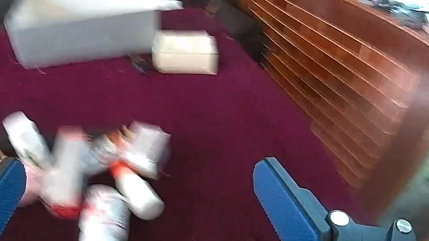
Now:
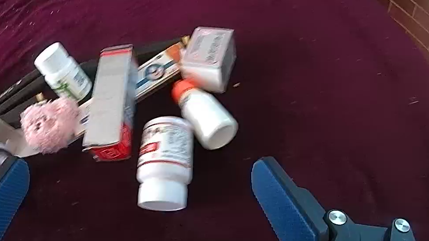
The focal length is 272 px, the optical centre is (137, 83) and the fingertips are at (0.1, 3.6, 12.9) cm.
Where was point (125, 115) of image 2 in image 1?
[79, 186]
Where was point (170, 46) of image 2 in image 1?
[118, 138]
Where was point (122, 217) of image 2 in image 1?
out of view
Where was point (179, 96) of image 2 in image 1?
[121, 178]
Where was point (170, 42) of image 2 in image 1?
[118, 134]
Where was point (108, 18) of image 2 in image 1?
[68, 101]
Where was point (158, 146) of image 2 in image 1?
[104, 213]
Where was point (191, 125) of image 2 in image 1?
[128, 200]
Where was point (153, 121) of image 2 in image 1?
[101, 194]
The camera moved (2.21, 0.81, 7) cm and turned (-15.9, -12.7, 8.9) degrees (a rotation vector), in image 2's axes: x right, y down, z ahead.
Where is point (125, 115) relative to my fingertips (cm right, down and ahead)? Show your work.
Match in image 1: (79, 186)
Lens distortion: too large to triangulate
Estimated depth ≈ 19.1 cm
Right of the camera = (x − centre x) × depth / focal length = (125 − 137) × 19.1 / 272 = -0.8 cm
Down from the camera = (y − centre y) × depth / focal length = (115 − 83) × 19.1 / 272 = 2.2 cm
From the fingertips = (right, down, depth) − fingertips = (-0.8, 2.2, 19.1) − (0.1, 3.6, 12.9) = (-0.9, -1.4, 6.2) cm
Would the fingertips close on that exact spot? no
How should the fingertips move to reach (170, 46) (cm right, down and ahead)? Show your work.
Match in image 1: (118, 138)
Lens distortion: too large to triangulate
Estimated depth ≈ 26.4 cm
Right of the camera = (x − centre x) × depth / focal length = (170 − 137) × 26.4 / 272 = 3.2 cm
Down from the camera = (y − centre y) × depth / focal length = (46 − 83) × 26.4 / 272 = -3.6 cm
From the fingertips = (right, down, depth) − fingertips = (3.2, -3.6, 26.4) − (0.1, 3.6, 12.9) = (3.1, -7.2, 13.5) cm
Would the fingertips close on that exact spot? no
